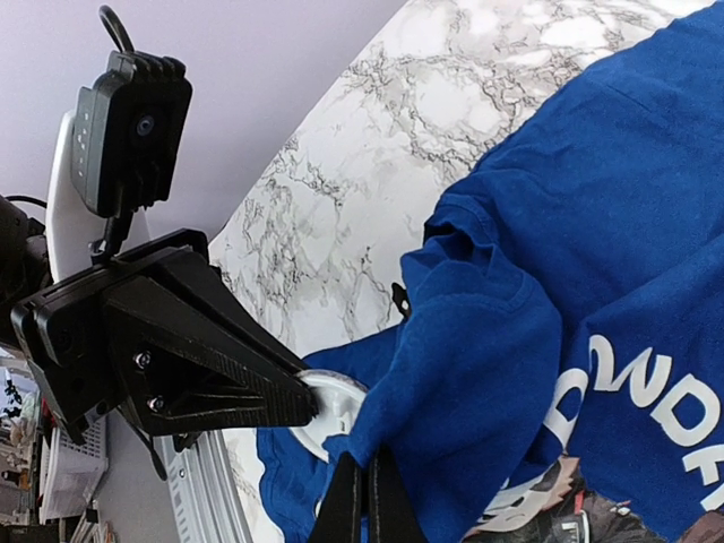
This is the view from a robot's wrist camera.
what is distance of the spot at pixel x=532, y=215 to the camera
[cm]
19.5cm.
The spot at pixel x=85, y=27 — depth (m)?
0.336m.
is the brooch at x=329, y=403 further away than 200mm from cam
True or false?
False.
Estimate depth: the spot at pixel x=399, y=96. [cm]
33.9cm.
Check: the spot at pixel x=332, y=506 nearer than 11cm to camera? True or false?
True.
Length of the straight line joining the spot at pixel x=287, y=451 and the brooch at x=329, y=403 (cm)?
17.5cm.
